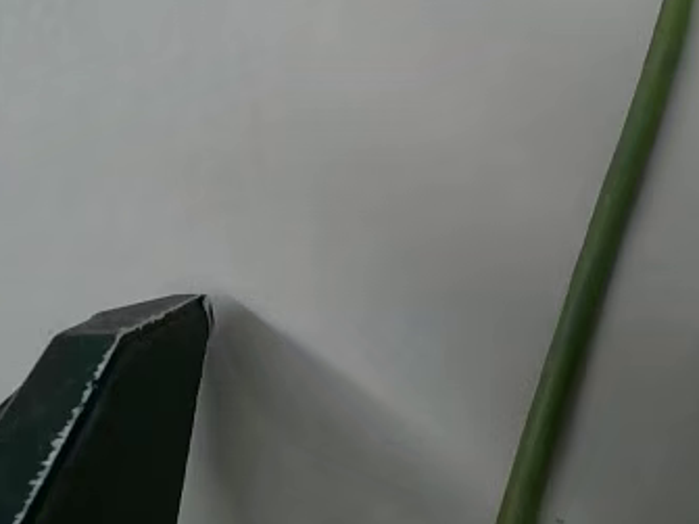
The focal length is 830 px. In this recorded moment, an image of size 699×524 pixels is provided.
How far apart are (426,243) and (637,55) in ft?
0.127

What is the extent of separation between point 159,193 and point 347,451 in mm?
43

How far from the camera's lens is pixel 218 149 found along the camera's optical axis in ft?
0.373

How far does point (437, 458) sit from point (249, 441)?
0.023 m

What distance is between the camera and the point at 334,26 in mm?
117

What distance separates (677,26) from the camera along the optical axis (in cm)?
10.8

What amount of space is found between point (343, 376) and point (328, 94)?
0.127 ft

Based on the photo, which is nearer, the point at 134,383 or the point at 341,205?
the point at 134,383

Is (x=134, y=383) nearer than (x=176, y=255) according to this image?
Yes

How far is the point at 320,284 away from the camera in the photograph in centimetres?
10.6

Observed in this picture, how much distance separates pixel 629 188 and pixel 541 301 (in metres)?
0.019

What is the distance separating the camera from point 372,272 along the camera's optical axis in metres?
0.105

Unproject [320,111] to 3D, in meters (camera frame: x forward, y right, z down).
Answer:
(0.113, -0.004, -0.020)

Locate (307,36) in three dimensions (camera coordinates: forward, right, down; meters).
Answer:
(0.117, -0.006, -0.032)

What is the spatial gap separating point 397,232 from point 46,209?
48 mm

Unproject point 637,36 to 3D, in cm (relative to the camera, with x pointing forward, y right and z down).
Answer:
(11.0, 3.9, -3.1)

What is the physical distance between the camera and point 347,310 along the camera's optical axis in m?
0.104

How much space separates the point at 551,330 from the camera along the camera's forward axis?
0.328ft

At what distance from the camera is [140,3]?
0.122 m

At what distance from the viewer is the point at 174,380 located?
0.083 metres

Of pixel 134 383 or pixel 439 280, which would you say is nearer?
pixel 134 383
